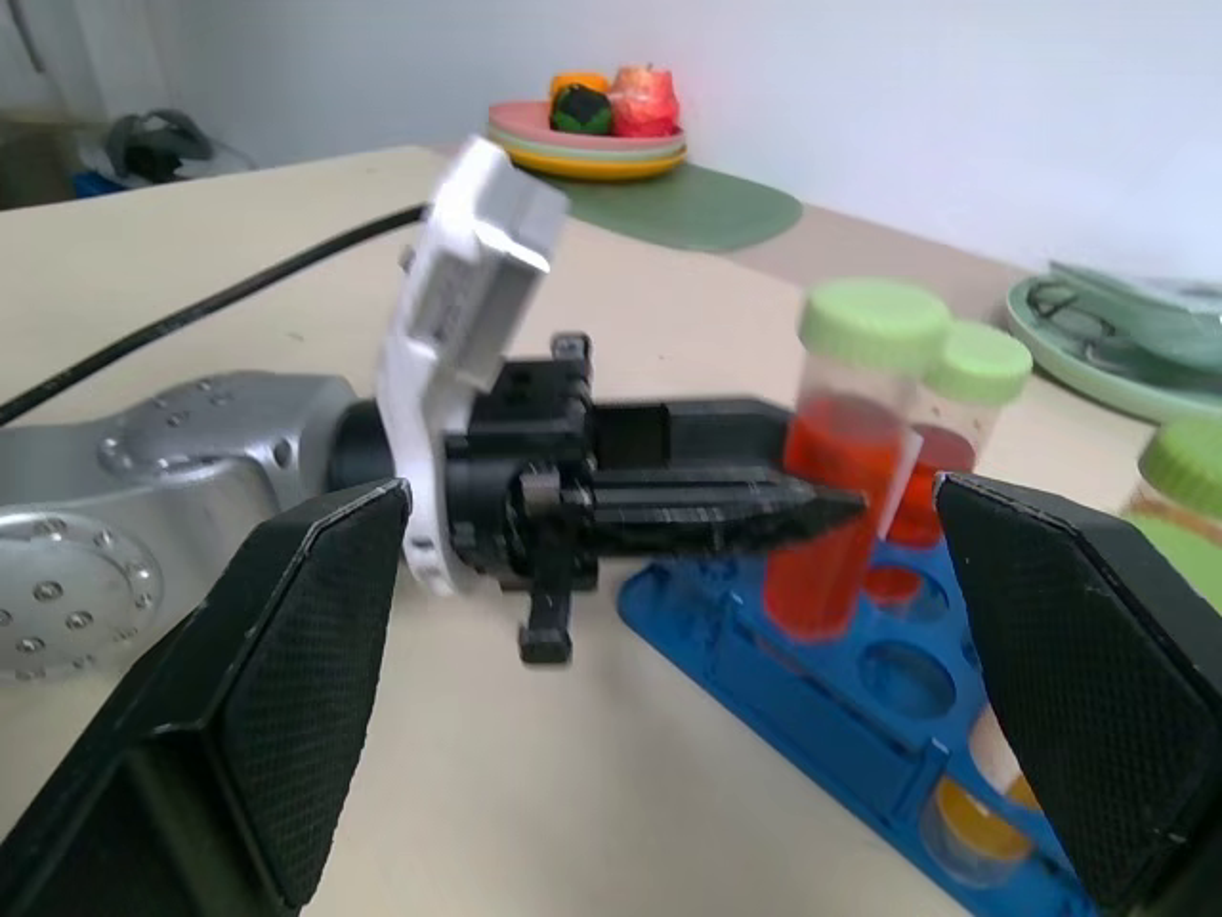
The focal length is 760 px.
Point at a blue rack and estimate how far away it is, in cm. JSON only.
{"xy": [871, 711], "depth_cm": 20.3}
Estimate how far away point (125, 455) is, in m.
0.189
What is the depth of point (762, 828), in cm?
22.2
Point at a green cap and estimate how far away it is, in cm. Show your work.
Position in the image: (860, 319)
Endpoints: (806, 309), (941, 336)
Size in pixels = √((941 − 806)² + (336 − 309)²) = 138 px
Real size ≈ 3.0 cm
Distance = focal length × real size / size in pixels = 760 × 3.0 / 138 = 16.5 cm
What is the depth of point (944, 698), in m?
0.214
